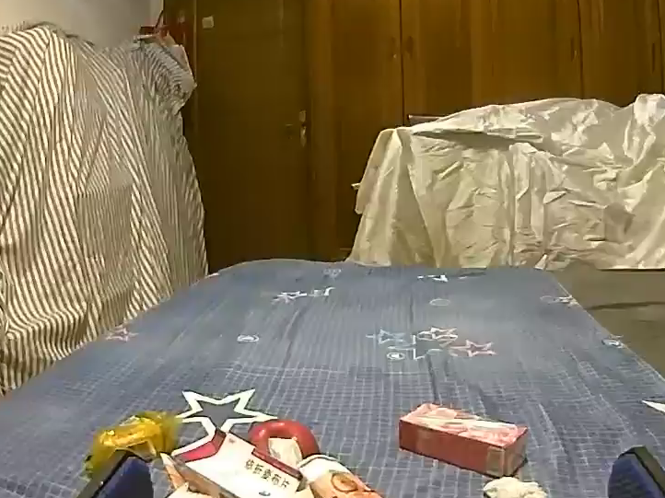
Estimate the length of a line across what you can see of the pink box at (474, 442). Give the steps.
Physical span ≈ 13.2 cm
Opposite edges: (398, 424), (523, 455)
Apparent span = sqrt((523 - 398)^2 + (455 - 424)^2) = 129 px
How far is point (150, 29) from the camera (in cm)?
254.1
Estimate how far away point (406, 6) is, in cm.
207.9
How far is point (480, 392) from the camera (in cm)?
72.1
